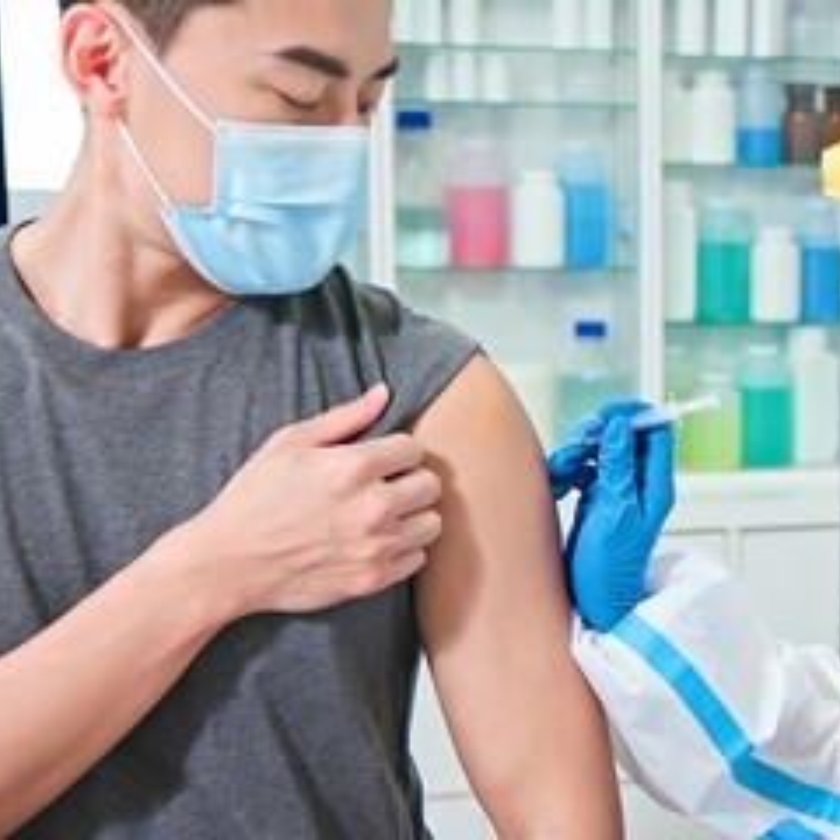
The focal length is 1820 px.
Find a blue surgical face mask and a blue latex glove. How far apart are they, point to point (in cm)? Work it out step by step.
Blue surgical face mask: at (267, 201), depth ≈ 94.1 cm
Blue latex glove: at (621, 523), depth ≈ 95.3 cm
Offset across the image ≈ 24.8 cm
Depth offset = 95.3 - 94.1 = 1.2 cm
Total distance = √(offset across the image² + depth offset²) = √(24.8² + 1.2²) = 24.8 cm
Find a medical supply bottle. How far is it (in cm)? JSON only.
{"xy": [418, 197], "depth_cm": 210.2}
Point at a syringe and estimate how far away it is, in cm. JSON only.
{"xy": [663, 414], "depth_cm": 98.6}
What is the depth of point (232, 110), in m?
0.925
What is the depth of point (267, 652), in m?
0.927
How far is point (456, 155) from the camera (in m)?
2.117
